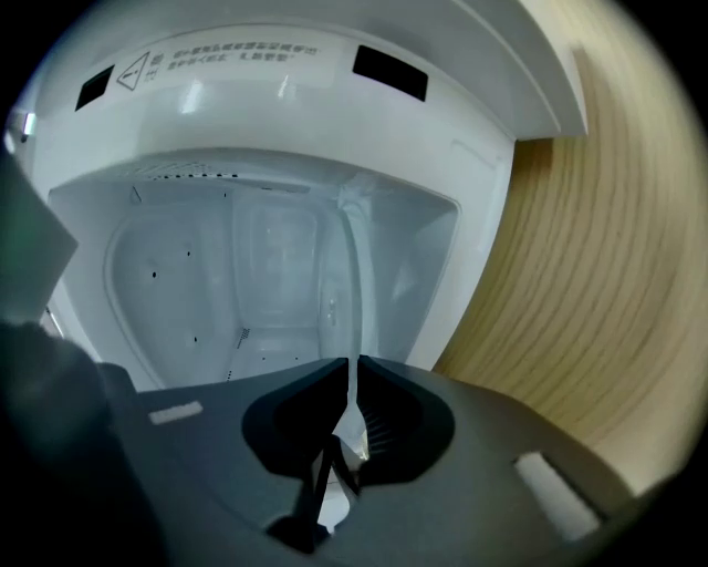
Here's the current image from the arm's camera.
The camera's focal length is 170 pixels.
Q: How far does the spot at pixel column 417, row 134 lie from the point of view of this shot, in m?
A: roughly 0.036 m
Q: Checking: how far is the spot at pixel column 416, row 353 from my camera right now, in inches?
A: roughly 3.3 in
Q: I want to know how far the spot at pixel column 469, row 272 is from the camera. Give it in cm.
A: roughly 6.1 cm
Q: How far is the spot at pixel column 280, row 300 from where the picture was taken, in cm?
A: roughly 31.9 cm
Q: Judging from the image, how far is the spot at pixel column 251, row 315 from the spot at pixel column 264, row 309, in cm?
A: roughly 3.3 cm
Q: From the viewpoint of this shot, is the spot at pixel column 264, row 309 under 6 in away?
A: no
